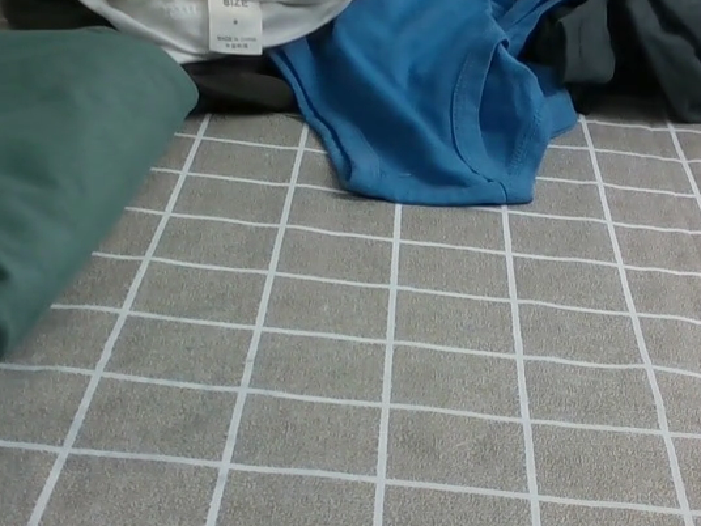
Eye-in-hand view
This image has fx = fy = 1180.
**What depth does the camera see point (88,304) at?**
About 446 millimeters from the camera.

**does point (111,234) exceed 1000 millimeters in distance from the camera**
no

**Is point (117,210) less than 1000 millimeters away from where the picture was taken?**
yes

